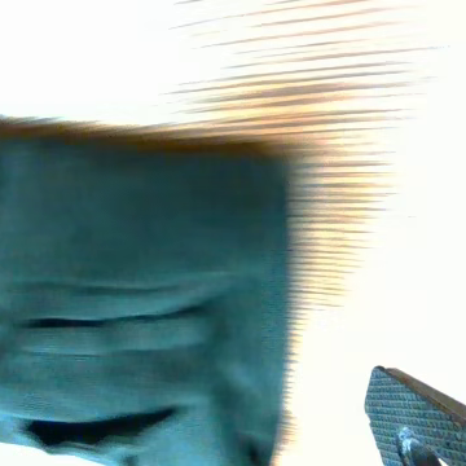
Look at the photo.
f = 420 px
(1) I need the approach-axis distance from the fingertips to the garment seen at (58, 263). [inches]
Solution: About 0.5 inches.
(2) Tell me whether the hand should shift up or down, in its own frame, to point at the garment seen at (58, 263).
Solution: Up.
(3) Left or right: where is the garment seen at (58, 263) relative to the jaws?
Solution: Left.
